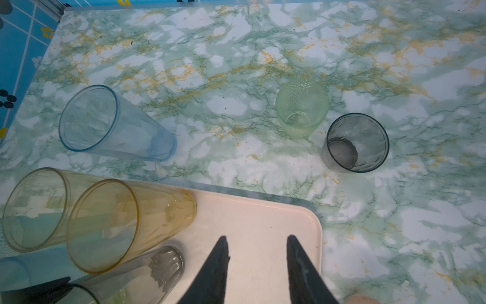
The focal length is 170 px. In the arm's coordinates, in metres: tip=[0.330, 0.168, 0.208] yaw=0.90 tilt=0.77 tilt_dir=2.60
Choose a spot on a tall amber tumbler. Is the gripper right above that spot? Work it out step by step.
Tall amber tumbler: at (140, 212)
Where the gripper would land: (267, 219)
Error right in the image ≈ -0.119 m
Error up in the image ≈ 0.013 m
Image right, in the arm's axes = (cos(yaw), sin(yaw)) = (cos(0.90), sin(0.90)) = (0.622, 0.783)
Image up, in the arm's axes = (-sin(yaw), cos(yaw)) = (-0.783, 0.622)
Move = error right × image right + error up × image up = -0.119 × (0.622, 0.783) + 0.013 × (-0.783, 0.622) = (-0.084, -0.085) m
New position = tip + move = (0.330, 0.168) + (-0.084, -0.085) = (0.246, 0.083) m
Length of the move = √((-0.084)² + (-0.085)²) = 0.120 m
Lined up (within 0.02 m)? 0.120 ≥ 0.02, so no
